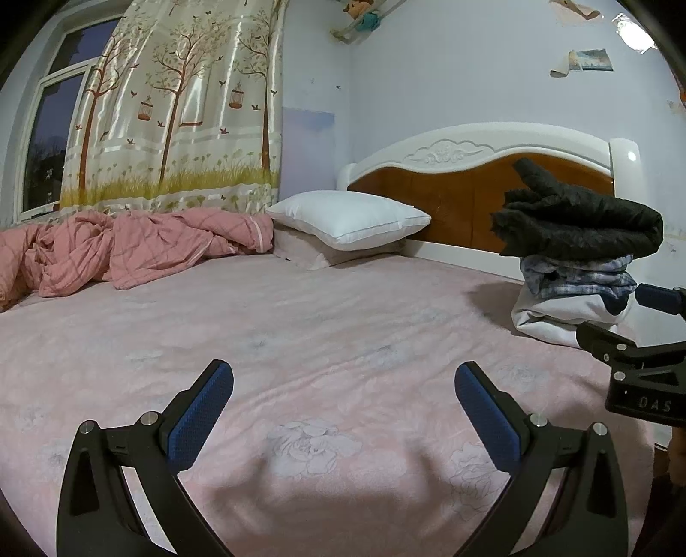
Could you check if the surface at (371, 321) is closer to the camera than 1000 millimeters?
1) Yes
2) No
1
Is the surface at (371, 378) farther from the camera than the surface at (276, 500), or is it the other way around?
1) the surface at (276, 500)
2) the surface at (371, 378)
2
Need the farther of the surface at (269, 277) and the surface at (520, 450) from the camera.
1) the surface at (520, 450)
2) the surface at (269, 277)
2
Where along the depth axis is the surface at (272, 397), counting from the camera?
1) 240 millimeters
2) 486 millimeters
1
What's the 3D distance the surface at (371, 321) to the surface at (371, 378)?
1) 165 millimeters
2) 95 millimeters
1
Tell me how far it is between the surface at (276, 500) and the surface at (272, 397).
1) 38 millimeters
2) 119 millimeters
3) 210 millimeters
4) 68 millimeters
2
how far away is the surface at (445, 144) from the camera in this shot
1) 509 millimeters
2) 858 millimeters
2
